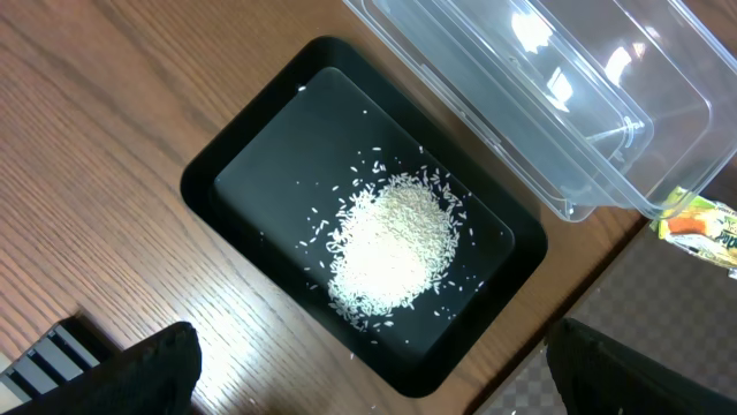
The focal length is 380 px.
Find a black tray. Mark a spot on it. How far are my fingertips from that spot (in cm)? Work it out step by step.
Where the fingertips would meet: pixel (367, 340), depth ≈ 9.5 cm
Black tray: pixel (328, 113), depth ≈ 34.8 cm
Forward = object depth − fingertip depth = 34.8 − 9.5 = 25.3 cm
Right of the fingertips ≈ -3.9 cm
Down from the fingertips ≈ -12.2 cm
Total distance = √(forward² + right² + down²) = √(25.3² + (-3.9)² + (-12.2)²) = 28.4 cm
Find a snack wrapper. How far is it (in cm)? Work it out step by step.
Position in the image: (699, 231)
Edges: (691, 254), (719, 203)
Size in the image = √((719 − 691)² + (254 − 203)²) = 58 px
Real size ≈ 5.5 cm
Depth = focal length × real size ÷ size in the image = 380 × 5.5 ÷ 58 = 36.0 cm
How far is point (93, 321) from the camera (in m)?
0.320
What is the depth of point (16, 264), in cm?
31.6
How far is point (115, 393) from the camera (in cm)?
6.6
